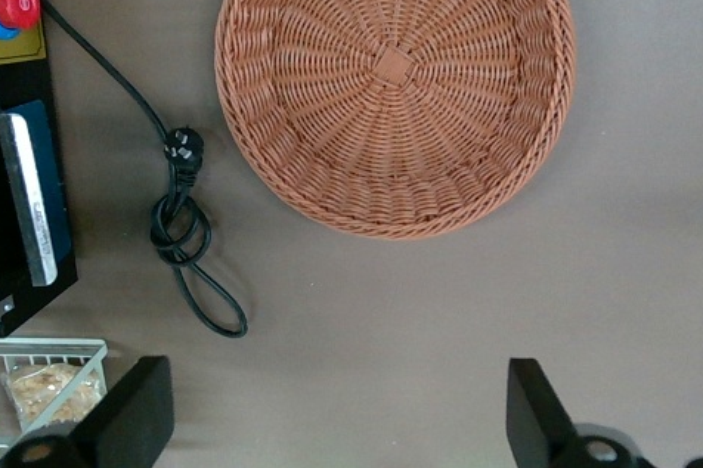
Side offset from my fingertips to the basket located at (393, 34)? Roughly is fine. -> Right by 0.02 m
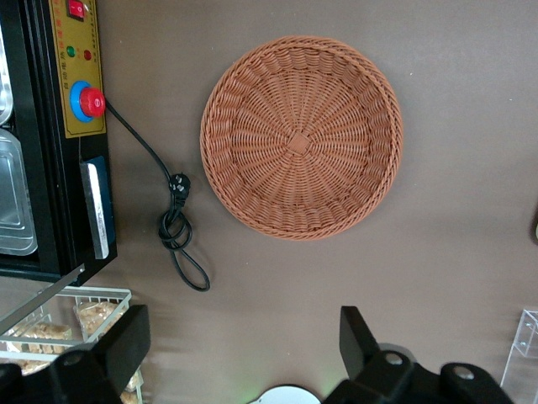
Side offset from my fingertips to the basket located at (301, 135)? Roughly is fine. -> Right by 0.06 m
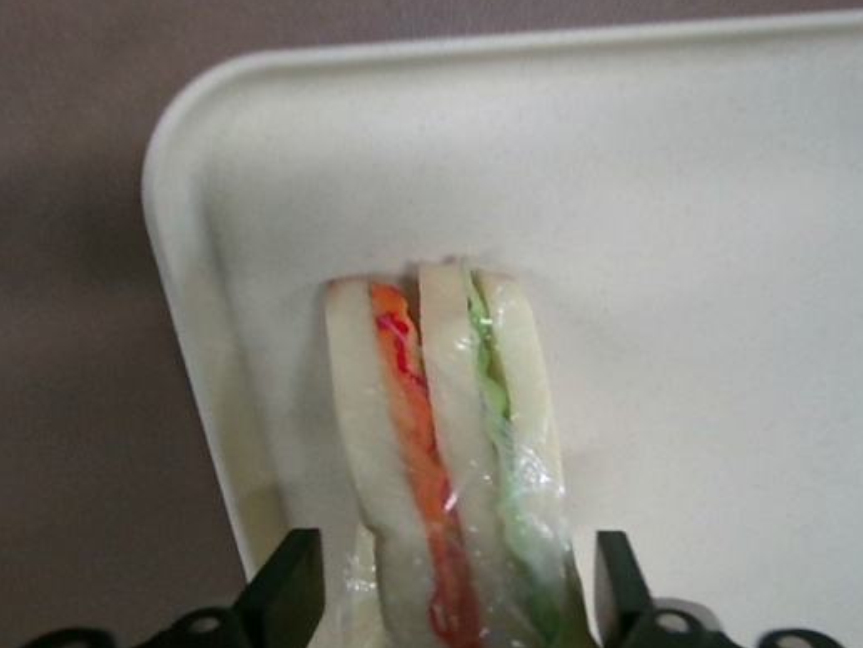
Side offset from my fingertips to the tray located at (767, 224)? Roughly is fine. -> Right by 0.09 m
